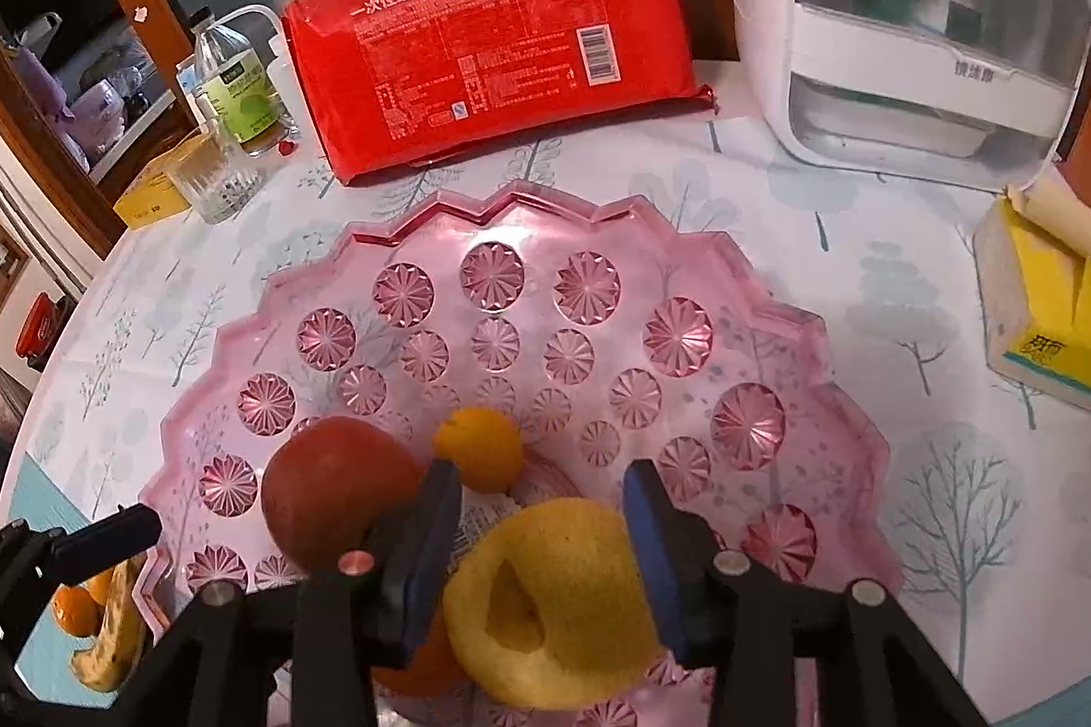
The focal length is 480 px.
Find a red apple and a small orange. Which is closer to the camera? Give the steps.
Red apple: at (337, 490), depth ≈ 14.6 cm
Small orange: at (482, 447), depth ≈ 18.2 cm
Depths: 14.6 < 18.2
Closer to the camera: red apple
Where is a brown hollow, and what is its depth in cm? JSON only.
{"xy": [514, 614], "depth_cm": 11.9}
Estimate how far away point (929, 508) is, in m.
0.15
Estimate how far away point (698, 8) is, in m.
0.33
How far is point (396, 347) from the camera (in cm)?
21.6
